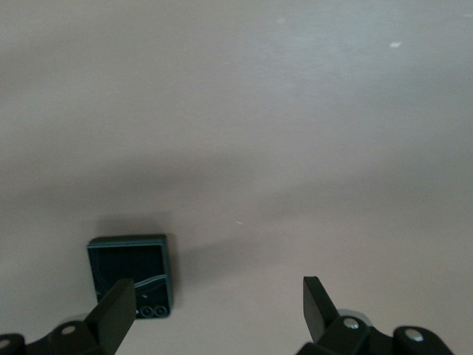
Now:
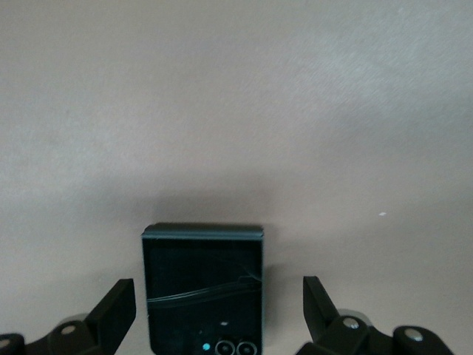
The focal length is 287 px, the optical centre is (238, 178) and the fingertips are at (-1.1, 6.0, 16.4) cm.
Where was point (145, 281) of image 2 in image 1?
[92, 275]
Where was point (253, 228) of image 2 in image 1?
[158, 237]
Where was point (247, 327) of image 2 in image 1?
[159, 297]
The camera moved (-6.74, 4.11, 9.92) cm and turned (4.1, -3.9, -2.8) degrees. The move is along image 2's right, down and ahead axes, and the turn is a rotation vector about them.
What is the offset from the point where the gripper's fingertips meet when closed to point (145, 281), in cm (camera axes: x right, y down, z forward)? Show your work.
In image 1: (92, 275)
Lens distortion: small
Corrected for the turn = (92, 275) rotated by (-4.1, 3.9, 2.8) degrees = (107, 288)
Disparity in x = 107 - 145 = -38 px
Pixels from centre = 107 - 238 = -131 px
Depth = (focal length * move right - pixels from centre * move ahead) / disparity = (287 * (-6.74) - (-131) * 9.92) / (-38) = (-1934.38 - (-1299.52)) / (-38) = -634.86 / (-38) = 16.7 cm
Right of the camera = (x - centre x) * depth / focal length = (145 - 238) * 16.7 / 287 = -5.4 cm
Down from the camera = (y - centre y) * depth / focal length = (281 - 178) * 16.7 / 287 = 6.0 cm
From the fingertips = (right, down, depth) - fingertips = (-5.4, 6.0, 16.7) - (-1.1, 6.0, 16.4) = (-4.3, 0.0, 0.3) cm
If I closed now, would that point be between the fingertips? maybe
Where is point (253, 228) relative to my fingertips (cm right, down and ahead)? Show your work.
In image 1: (158, 237)
Lens distortion: small
Corrected for the turn = (158, 237) rotated by (-4.1, 3.9, 2.8) degrees = (174, 254)
Disparity in x = 174 - 253 = -79 px
Pixels from centre = 174 - 238 = -64 px
Depth = (focal length * move right - pixels from centre * move ahead) / disparity = (287 * (-6.74) - (-64) * 9.92) / (-79) = (-1934.38 - (-634.88)) / (-79) = -1299.5 / (-79) = 16.4 cm
Right of the camera = (x - centre x) * depth / focal length = (253 - 238) * 16.4 / 287 = 0.9 cm
Down from the camera = (y - centre y) * depth / focal length = (228 - 178) * 16.4 / 287 = 2.9 cm
From the fingertips = (right, down, depth) - fingertips = (0.9, 2.9, 16.4) - (-1.1, 6.0, 16.4) = (2.0, -3.1, 0.0) cm
If I closed now, would that point be between the fingertips? no
